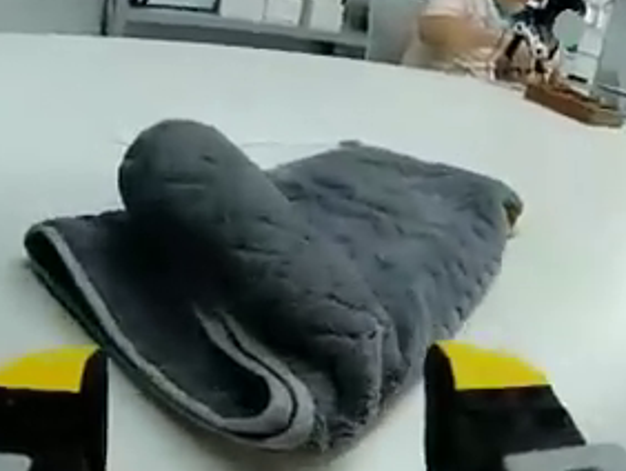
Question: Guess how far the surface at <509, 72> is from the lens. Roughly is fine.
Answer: about 1.47 meters

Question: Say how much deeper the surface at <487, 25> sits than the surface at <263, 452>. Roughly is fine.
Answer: about 1.24 meters

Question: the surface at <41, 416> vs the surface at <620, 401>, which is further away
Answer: the surface at <620, 401>

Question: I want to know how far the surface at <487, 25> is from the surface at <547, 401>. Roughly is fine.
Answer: about 1.62 meters

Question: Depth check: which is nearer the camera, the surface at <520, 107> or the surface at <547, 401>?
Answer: the surface at <547, 401>

